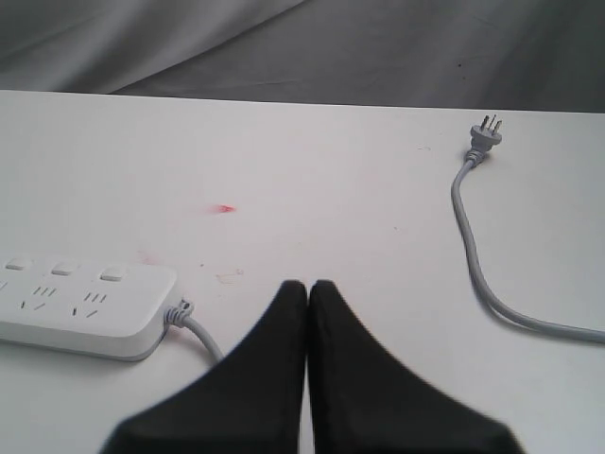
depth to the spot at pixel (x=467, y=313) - 13.5 inches.
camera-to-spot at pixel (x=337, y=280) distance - 14.9 inches.
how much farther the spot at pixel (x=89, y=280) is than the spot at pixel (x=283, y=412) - 11.3 inches.
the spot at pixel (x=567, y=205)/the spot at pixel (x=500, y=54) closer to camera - The spot at pixel (x=567, y=205).
